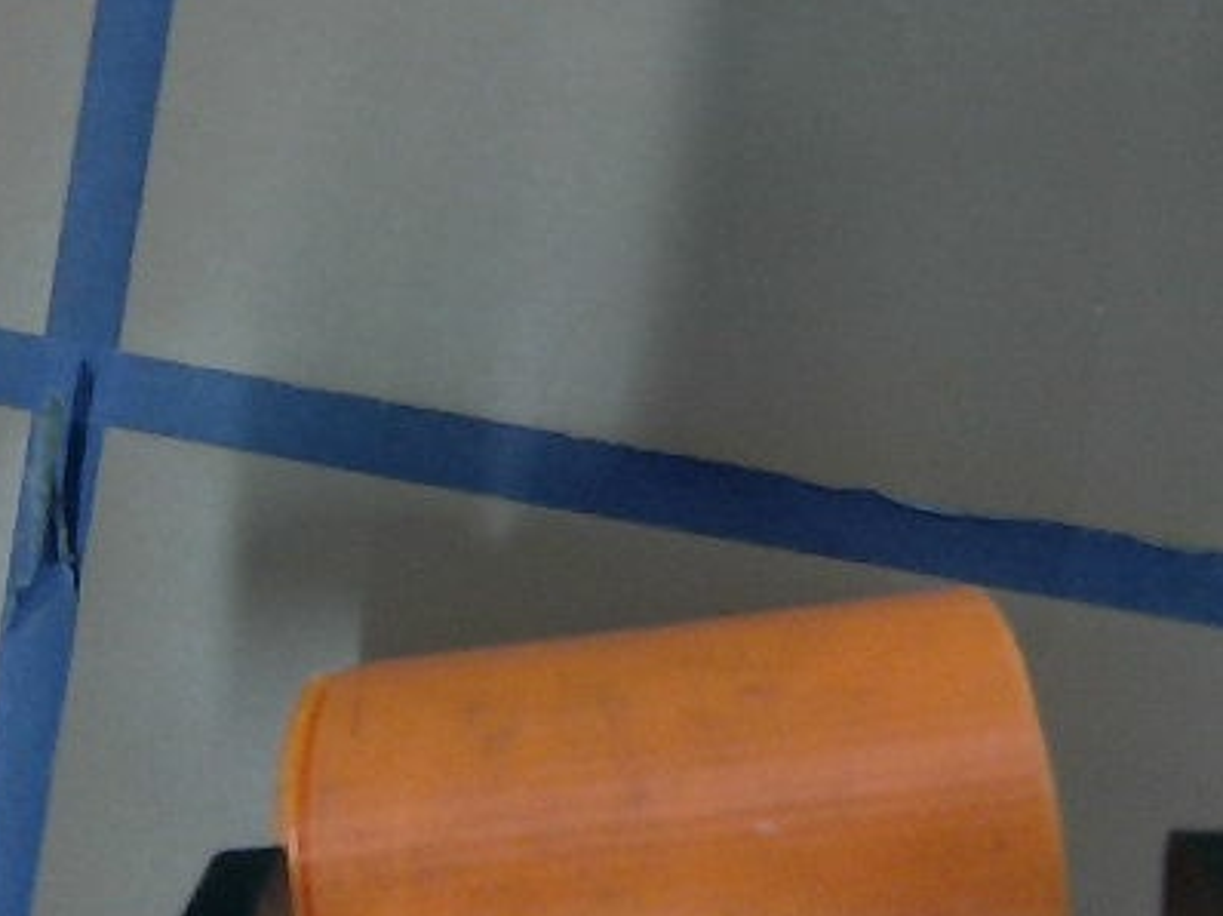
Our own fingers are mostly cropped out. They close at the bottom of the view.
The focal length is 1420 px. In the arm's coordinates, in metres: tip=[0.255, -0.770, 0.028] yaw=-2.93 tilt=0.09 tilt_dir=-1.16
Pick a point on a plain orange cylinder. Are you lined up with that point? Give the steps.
Plain orange cylinder: pixel (757, 825)
Going straight down, the gripper lands at: (715, 873)
Gap right in the image ≈ 0.004 m
Gap up in the image ≈ 0.011 m
Image right, in the arm's axes = (cos(yaw), sin(yaw)) = (cos(-2.93), sin(-2.93)) = (-0.978, -0.210)
Image up, in the arm's axes = (-sin(yaw), cos(yaw)) = (0.210, -0.978)
Move = gap right × image right + gap up × image up = 0.004 × (-0.978, -0.210) + 0.011 × (0.210, -0.978) = (-0.002, -0.012) m
Target = tip + move = (0.255, -0.770) + (-0.002, -0.012) = (0.253, -0.782) m
Length of the move = √((-0.002)² + (-0.012)²) = 0.012 m
Lined up (within 0.02 m)? 0.012 < 0.02, so yes
